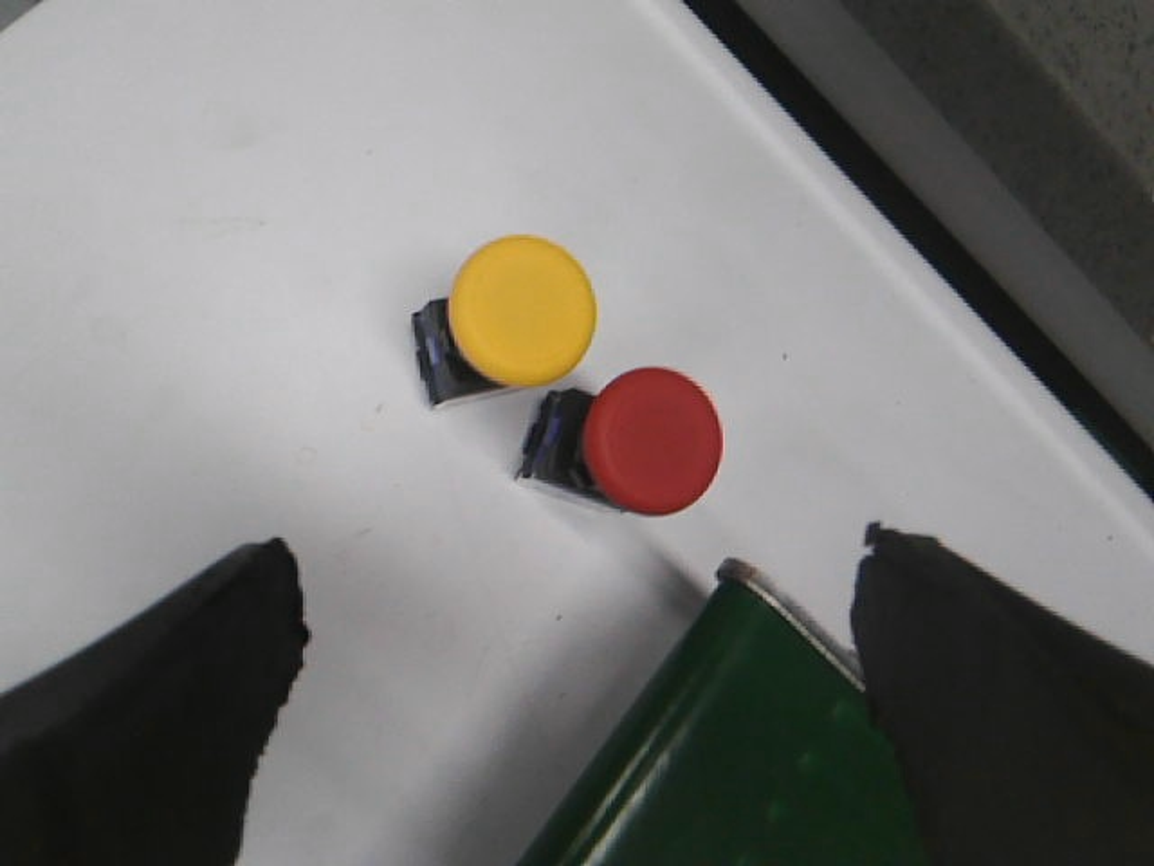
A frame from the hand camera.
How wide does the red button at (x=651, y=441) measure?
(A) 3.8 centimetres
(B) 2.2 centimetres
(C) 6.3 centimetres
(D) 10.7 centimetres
(A) 3.8 centimetres
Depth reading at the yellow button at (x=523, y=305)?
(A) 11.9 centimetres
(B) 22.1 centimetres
(B) 22.1 centimetres
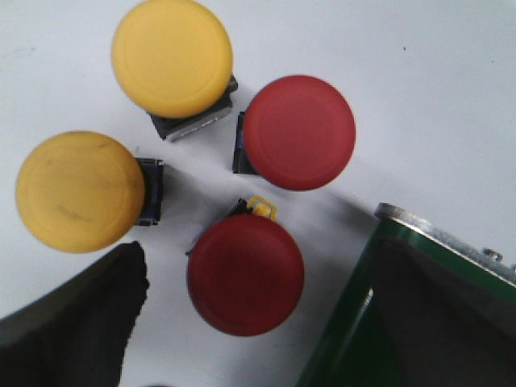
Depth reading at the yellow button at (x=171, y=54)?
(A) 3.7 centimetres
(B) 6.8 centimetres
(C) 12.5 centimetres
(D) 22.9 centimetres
(C) 12.5 centimetres
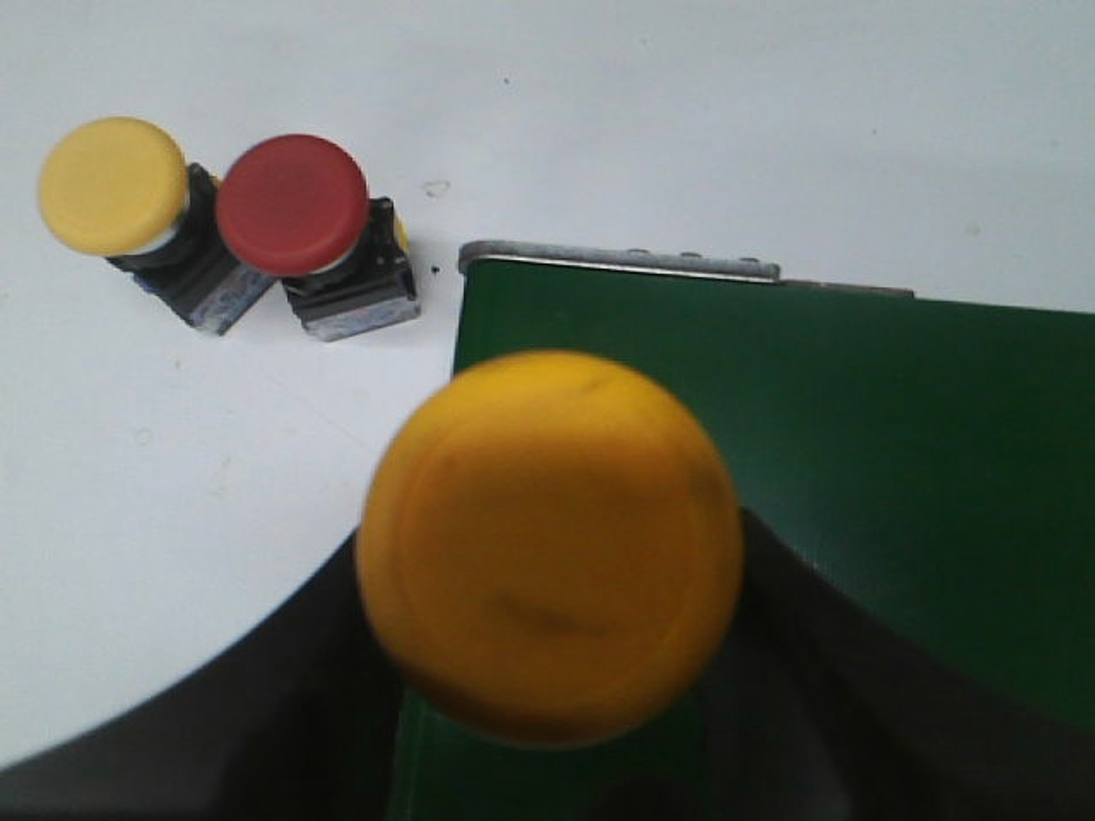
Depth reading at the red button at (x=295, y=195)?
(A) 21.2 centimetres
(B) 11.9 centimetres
(A) 21.2 centimetres
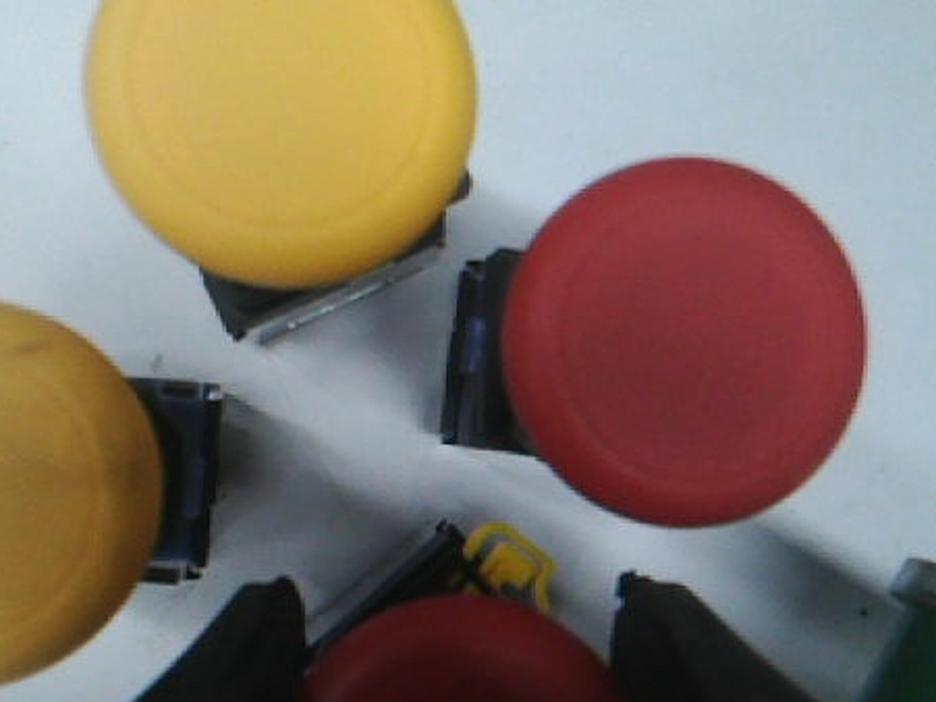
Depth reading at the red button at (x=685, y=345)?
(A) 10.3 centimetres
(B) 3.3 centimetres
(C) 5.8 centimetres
(A) 10.3 centimetres
